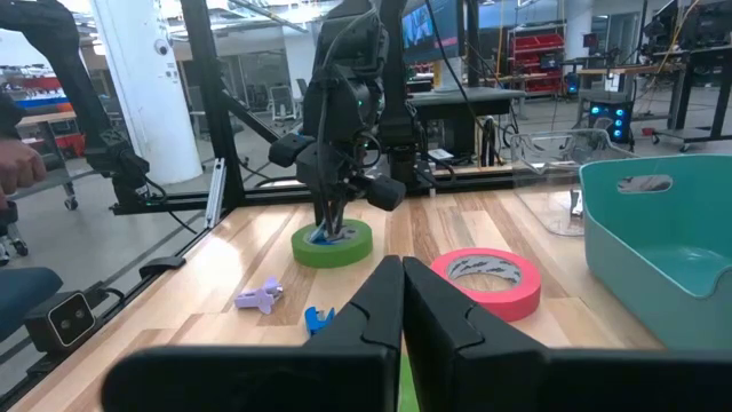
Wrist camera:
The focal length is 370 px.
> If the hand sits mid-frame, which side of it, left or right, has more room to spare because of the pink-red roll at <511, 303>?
left
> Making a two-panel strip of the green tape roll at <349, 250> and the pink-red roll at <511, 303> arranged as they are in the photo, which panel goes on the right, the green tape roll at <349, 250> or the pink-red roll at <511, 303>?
the pink-red roll
